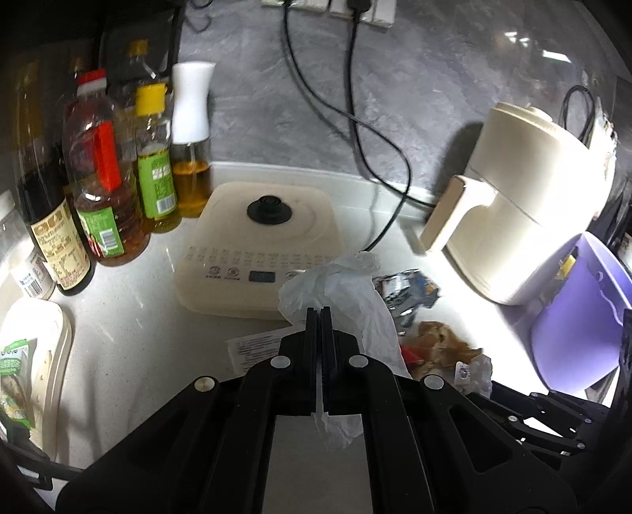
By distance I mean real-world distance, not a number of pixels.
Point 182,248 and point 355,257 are 21.8 cm apart.
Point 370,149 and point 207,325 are 32.9 cm apart.
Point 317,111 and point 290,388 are 33.9 cm apart.
